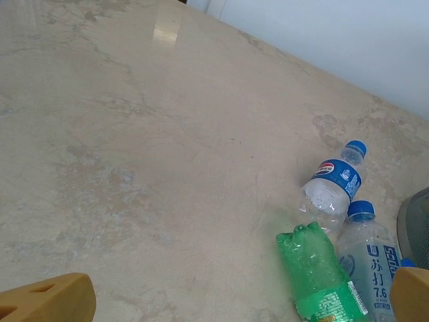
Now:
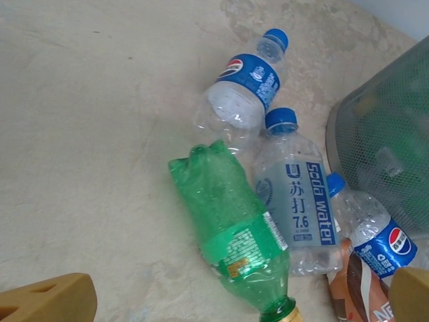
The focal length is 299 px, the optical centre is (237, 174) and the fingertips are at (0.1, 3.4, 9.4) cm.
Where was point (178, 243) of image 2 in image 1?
[280, 297]
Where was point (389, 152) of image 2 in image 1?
out of view
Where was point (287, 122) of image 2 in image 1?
[366, 212]
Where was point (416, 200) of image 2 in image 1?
out of view
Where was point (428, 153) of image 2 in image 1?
out of view
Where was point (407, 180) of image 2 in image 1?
out of view
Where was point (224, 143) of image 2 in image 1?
[318, 224]
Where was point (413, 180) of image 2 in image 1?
out of view
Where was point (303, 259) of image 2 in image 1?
out of view
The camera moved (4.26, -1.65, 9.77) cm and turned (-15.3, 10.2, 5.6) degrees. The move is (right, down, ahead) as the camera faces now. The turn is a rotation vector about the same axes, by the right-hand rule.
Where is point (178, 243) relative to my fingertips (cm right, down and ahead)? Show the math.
Same point in image 1: (280, 297)
Lens distortion: small
With the camera's turn undone = (280, 297) rotated by (15.3, -10.2, -5.6) degrees = (232, 208)
Shift in x = 232 - 178 = 54 px
Pixels from centre = 232 - 237 = -5 px
Depth = (focal length · move right - pixels from centre · move ahead) / shift = (299 · 4.26 - (-5) · 9.77) / 54 = (1273.74 - (-48.85)) / 54 = 1322.59 / 54 = 24.5 cm
Right of the camera = (x - centre x) · depth / focal length = (178 - 237) · 24.5 / 299 = -4.8 cm
Down from the camera = (y - centre y) · depth / focal length = (243 - 174) · 24.5 / 299 = 5.7 cm
From the fingertips = (right, down, depth) - fingertips = (-4.8, 5.7, 24.5) - (0.1, 3.4, 9.4) = (-4.9, 2.3, 15.1) cm
Between the fingers? no
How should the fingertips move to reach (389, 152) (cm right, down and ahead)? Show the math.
Same point in image 1: out of view, so can't triangulate
Depth ≈ 30.1 cm
Right of the camera ≈ 15.5 cm
Down from the camera ≈ -2.2 cm
From the fingertips = (right, down, depth) - fingertips = (15.5, -2.2, 30.1) - (0.1, 3.4, 9.4) = (15.4, -5.6, 20.7) cm
Between the fingers? no
